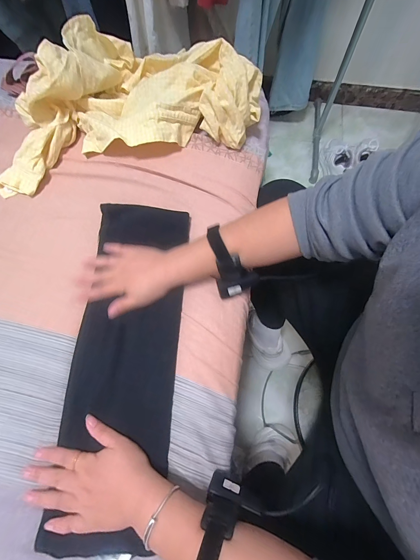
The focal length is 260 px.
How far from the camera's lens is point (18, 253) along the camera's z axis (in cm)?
45.3

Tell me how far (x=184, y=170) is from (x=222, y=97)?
5.64 inches

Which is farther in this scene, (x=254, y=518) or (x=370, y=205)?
(x=254, y=518)

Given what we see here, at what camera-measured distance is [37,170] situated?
485 millimetres

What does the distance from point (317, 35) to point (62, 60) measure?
40.18 inches

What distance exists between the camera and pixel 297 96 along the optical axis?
3.592ft

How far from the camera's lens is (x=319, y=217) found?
1.011 feet

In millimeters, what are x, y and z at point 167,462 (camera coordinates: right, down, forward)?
(-60, 252, 369)

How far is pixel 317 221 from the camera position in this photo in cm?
31.1

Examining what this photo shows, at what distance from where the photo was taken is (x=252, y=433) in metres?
0.766

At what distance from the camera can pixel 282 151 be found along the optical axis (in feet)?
3.791

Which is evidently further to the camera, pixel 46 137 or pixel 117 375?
pixel 46 137

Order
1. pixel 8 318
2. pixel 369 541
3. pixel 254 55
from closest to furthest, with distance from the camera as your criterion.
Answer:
pixel 369 541
pixel 8 318
pixel 254 55

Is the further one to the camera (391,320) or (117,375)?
(117,375)

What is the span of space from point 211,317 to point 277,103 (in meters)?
1.123

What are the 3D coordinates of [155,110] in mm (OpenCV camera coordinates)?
(-101, -316, 467)

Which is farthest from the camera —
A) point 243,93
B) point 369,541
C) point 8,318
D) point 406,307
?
point 243,93

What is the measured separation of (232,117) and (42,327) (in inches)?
19.46

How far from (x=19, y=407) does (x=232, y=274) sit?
36.3cm

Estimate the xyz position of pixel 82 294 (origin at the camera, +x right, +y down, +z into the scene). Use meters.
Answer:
(-0.216, 0.023, 0.437)

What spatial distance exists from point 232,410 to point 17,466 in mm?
301

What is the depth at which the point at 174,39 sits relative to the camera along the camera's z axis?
0.727 m

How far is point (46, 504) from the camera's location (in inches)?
13.51
